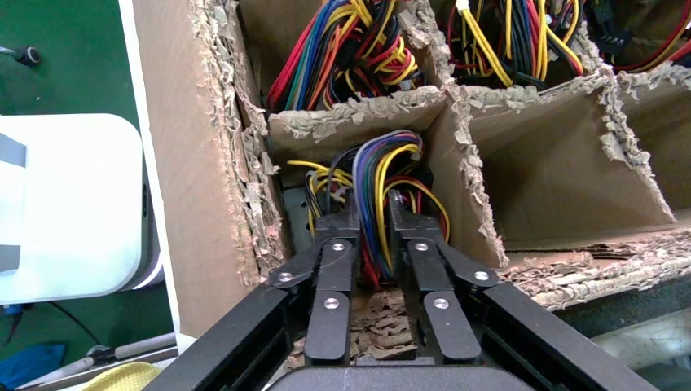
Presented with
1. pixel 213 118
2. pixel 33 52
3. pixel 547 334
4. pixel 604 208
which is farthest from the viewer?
pixel 33 52

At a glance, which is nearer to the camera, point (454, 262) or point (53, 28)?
point (454, 262)

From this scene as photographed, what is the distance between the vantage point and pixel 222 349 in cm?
7.5

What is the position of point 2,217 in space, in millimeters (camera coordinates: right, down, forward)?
(-736, 39, 750)

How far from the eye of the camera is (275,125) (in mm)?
167

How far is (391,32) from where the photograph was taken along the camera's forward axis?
18.0 centimetres

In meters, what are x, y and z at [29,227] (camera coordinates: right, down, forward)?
(-0.721, 0.064, 0.797)

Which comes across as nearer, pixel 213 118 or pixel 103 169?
pixel 213 118

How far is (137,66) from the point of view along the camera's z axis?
0.837 ft

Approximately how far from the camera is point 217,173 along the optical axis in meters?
0.140

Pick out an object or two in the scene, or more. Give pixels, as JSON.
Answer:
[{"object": "power supply", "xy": [296, 204]}]

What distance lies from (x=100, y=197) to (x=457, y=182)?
90.3 centimetres

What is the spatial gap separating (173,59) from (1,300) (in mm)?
943

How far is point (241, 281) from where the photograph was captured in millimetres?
131

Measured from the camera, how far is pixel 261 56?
21.5 cm

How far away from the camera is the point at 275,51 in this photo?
0.702 ft

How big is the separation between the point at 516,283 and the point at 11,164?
102.1 cm

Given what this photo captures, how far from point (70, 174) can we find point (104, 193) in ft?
0.299
